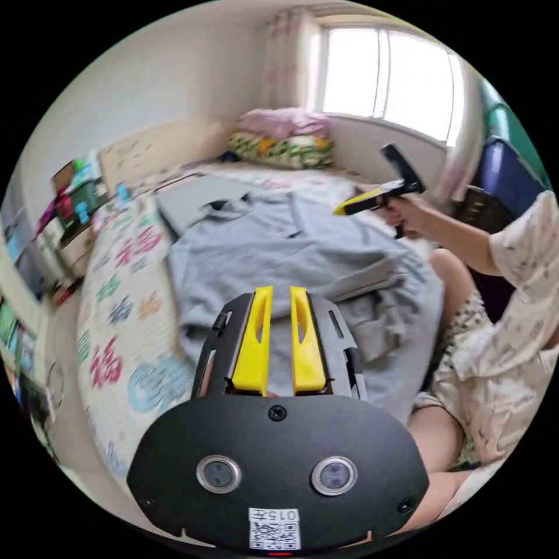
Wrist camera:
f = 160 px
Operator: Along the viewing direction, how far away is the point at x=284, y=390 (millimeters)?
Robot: 199 millimeters
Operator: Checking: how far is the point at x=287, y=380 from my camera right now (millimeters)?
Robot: 206 millimeters
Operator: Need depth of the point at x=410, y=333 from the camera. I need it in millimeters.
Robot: 236 millimeters
